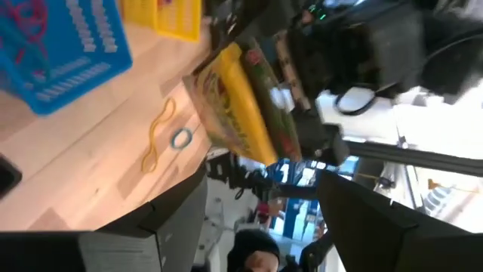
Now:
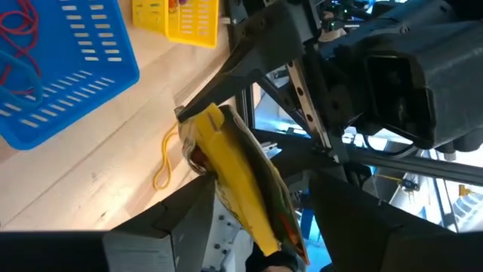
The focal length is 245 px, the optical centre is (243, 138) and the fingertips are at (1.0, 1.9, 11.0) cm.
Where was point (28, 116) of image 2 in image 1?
[42, 90]
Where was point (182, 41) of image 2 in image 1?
[168, 35]
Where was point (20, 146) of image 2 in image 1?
[40, 110]
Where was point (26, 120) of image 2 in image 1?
[41, 93]
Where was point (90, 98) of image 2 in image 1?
[93, 78]
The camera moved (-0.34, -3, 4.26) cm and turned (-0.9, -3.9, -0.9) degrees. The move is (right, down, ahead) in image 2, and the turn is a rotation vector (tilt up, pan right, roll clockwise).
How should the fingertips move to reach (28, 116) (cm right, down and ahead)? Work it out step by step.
In image 1: (42, 90)
Lens distortion: small
Corrected for the turn = (42, 90) rotated by (0.9, 3.9, 0.9) degrees = (69, 86)
Disparity in x = 69 - 28 = 41 px
Pixels from centre = 69 - 243 = -174 px
Depth = (focal length · move right - pixels from centre · move ahead) / disparity = (245 · (-0.34) - (-174) · 4.26) / 41 = (-83.3 - (-741.24)) / 41 = 657.94 / 41 = 16.0 cm
Right of the camera ≈ -14.2 cm
Down from the camera ≈ -1.4 cm
From the fingertips = (right, down, depth) - fingertips = (-14.2, -1.4, 16.0) - (1.0, 1.9, 11.0) = (-15.2, -3.3, 5.0) cm
Would the fingertips close on that exact spot? no
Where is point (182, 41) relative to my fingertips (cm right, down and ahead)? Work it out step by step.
In image 1: (168, 35)
Lens distortion: small
Corrected for the turn = (168, 35) rotated by (0.9, 3.9, 0.9) degrees = (187, 31)
Disparity in y = 31 - 41 = -10 px
Pixels from centre = 31 - 138 = -107 px
Depth = (focal length · move down - pixels from centre · move ahead) / disparity = (245 · (-3) - (-107) · 4.26) / (-10) = (-735 - (-455.82)) / (-10) = -279.18 / (-10) = 27.9 cm
Right of the camera = (x - centre x) · depth / focal length = (182 - 243) · 27.9 / 245 = -6.9 cm
Down from the camera = (y - centre y) · depth / focal length = (41 - 138) · 27.9 / 245 = -11.0 cm
From the fingertips = (right, down, depth) - fingertips = (-6.9, -11.0, 27.9) - (1.0, 1.9, 11.0) = (-7.9, -12.9, 16.9) cm
Would the fingertips close on that exact spot? no
